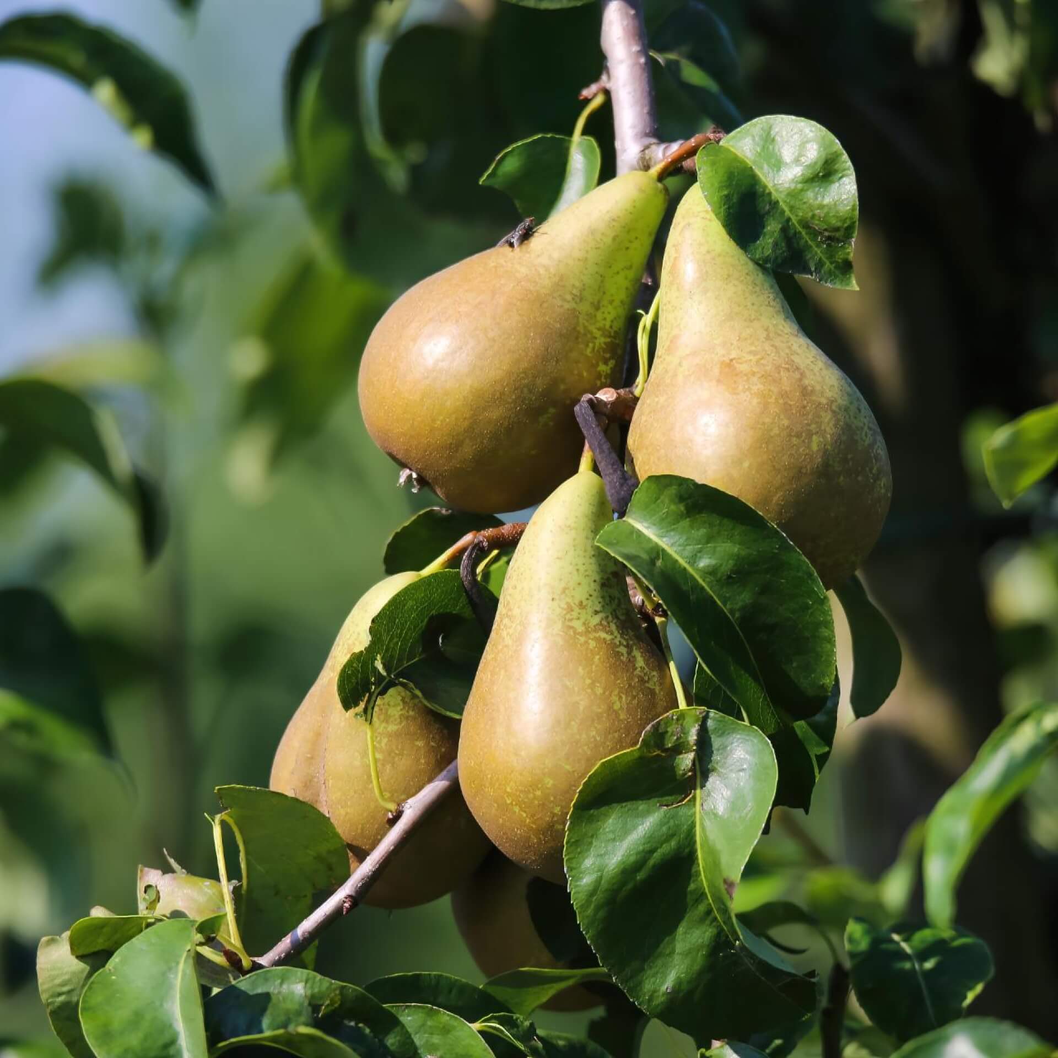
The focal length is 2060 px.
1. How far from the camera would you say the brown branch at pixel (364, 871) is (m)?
0.620 meters
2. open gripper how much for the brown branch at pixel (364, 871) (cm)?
0.7 centimeters
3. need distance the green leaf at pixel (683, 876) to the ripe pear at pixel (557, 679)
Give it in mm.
65 millimeters
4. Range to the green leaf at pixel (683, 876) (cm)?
56.3 centimeters
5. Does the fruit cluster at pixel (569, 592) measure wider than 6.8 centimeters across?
yes
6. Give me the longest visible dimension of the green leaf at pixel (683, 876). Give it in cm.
8.7 centimeters
